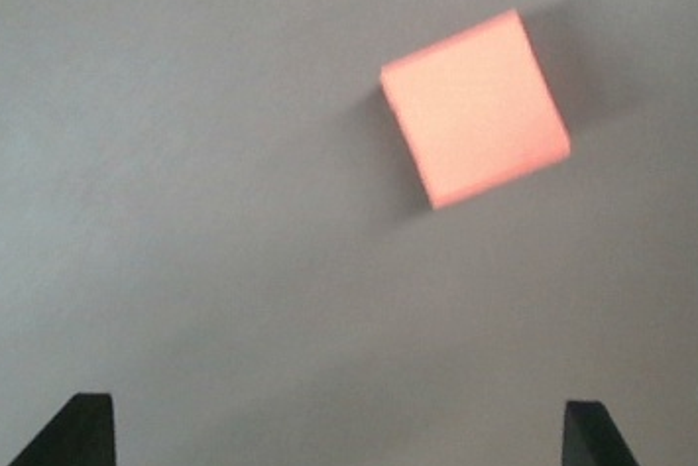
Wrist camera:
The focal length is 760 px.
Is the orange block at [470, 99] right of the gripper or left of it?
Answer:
Right
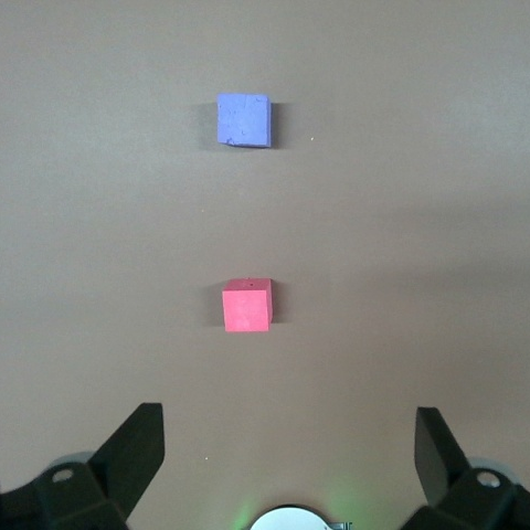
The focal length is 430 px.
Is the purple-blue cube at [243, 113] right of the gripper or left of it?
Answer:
Left
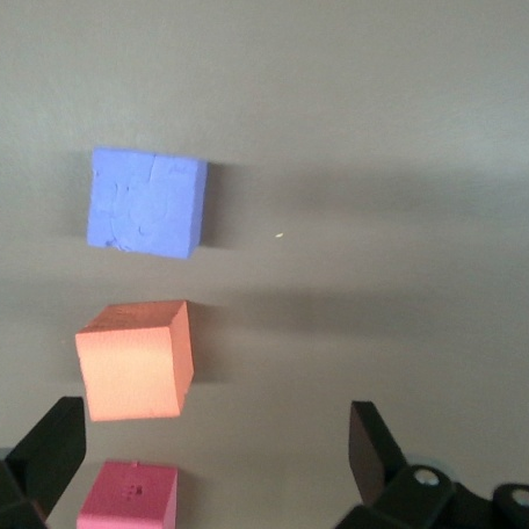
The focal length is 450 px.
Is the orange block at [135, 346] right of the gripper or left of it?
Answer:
Left
